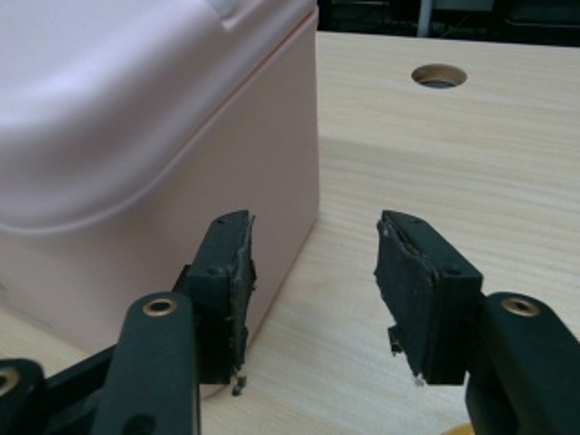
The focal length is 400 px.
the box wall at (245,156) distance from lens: 15 cm.
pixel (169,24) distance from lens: 11 cm.
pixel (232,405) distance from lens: 18 cm.
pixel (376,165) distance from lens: 29 cm.
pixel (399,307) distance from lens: 9 cm.
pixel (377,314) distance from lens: 21 cm.
